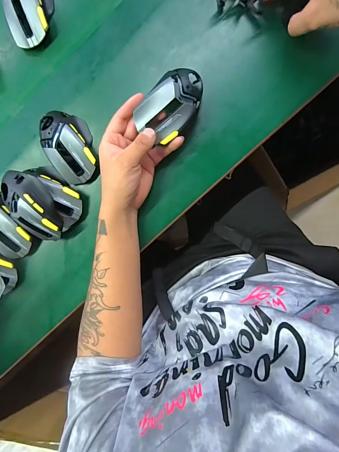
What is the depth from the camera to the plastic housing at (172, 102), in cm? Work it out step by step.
Edge pixels: (194, 70), (139, 132)
Physical span parallel to the image plane ~ 11.2 cm
Apparent span = sqrt((194 - 139)**2 + (132 - 70)**2) = 83 px
Focal length ~ 260 px
Distance = focal length * physical span / apparent span = 260 * 11.2 / 83 = 35.1 cm
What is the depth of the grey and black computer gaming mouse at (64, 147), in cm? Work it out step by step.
Edge pixels: (52, 110), (84, 184)
Physical span parallel to the image plane ~ 12.3 cm
Apparent span = sqrt((84 - 52)**2 + (184 - 110)**2) = 81 px
Distance = focal length * physical span / apparent span = 260 * 12.3 / 81 = 39.5 cm
